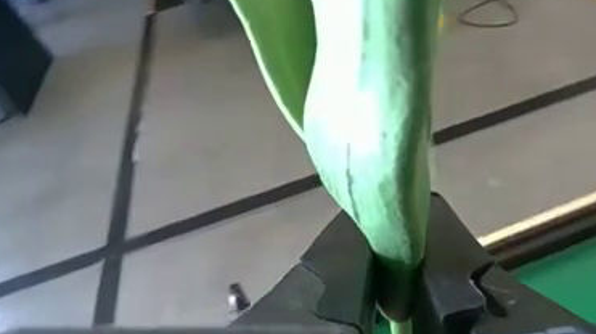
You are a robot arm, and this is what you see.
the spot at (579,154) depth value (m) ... 1.56
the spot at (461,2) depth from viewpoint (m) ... 2.44
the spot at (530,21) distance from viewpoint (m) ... 2.17
